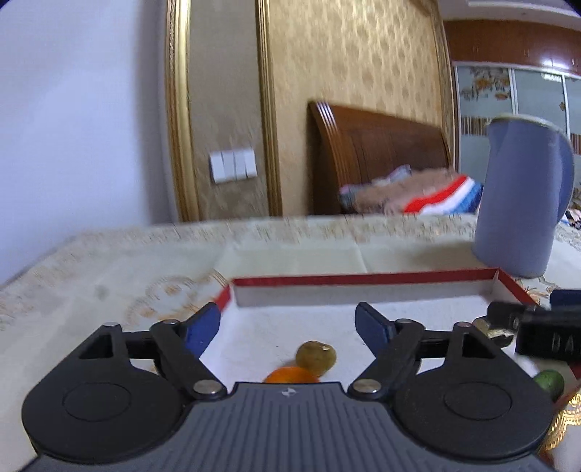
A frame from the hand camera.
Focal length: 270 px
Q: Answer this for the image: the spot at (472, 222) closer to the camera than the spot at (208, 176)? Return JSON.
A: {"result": true}
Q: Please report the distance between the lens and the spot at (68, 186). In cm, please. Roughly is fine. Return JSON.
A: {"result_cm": 61}
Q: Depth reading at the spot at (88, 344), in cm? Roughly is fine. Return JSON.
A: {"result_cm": 7}
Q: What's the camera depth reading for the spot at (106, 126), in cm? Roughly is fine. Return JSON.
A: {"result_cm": 65}
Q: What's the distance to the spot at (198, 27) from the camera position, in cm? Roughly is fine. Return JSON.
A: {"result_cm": 67}
